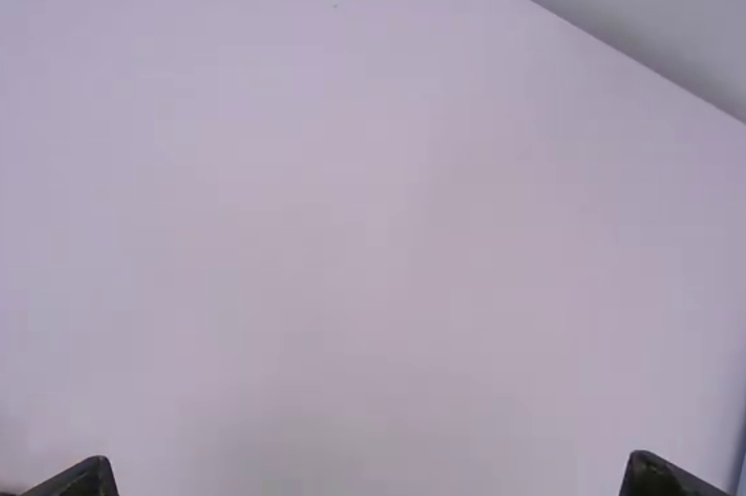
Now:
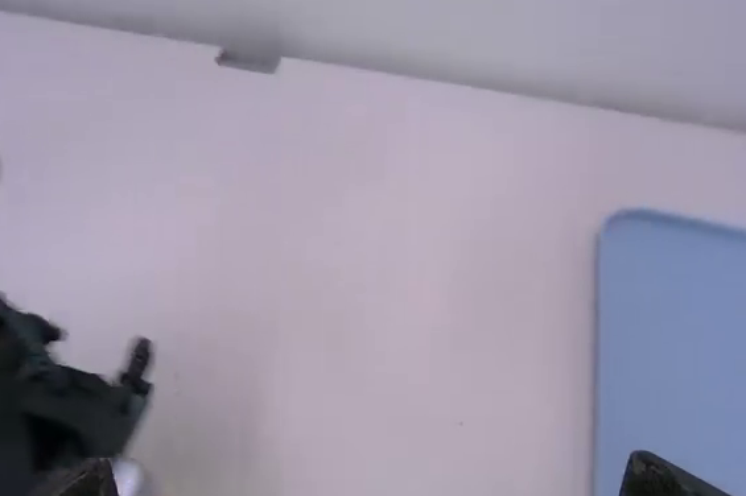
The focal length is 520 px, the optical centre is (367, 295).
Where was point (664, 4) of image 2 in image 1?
out of view
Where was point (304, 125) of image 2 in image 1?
[435, 71]
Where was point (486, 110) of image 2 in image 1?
[670, 118]
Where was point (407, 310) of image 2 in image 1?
[520, 401]
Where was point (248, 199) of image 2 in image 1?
[343, 174]
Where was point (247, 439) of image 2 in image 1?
out of view
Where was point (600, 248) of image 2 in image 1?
out of view
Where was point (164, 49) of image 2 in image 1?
out of view
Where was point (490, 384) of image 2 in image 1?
out of view
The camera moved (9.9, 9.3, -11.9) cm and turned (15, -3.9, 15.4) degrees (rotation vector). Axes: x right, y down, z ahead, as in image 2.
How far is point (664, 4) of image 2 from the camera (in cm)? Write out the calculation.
Same point in image 1: out of view, so can't triangulate
Depth by eye ≈ 43.9 cm
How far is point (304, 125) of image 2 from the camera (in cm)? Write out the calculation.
Same point in image 1: (435, 71)
Lens distortion: small
Without the rotation = (435, 71) rotated by (-15, 3.9, -15.4) degrees = (424, 203)
Parallax in x = 424 − 304 = 120 px
Pixels from centre = 424 − 367 = 57 px
Depth = (focal length × move right − pixels from centre × move ahead) / parallax = (520 × 9.9 − 57 × (-11.9)) / 120 = (5148 − (-678.3)) / 120 = 5826.3 / 120 = 48.6 cm
